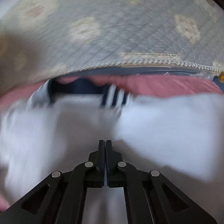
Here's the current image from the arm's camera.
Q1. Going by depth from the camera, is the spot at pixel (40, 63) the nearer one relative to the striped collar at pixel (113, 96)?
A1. no

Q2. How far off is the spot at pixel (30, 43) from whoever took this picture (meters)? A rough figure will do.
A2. The spot at pixel (30, 43) sits about 0.23 meters away.

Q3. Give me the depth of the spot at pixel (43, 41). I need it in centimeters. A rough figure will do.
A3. Somewhere near 23 centimeters.

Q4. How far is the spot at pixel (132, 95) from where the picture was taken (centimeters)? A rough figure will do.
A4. Its depth is about 16 centimeters.

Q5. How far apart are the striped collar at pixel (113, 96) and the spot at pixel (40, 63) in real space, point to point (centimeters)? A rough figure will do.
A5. About 28 centimeters, straight-line.

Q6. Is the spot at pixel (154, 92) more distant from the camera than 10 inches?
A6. no

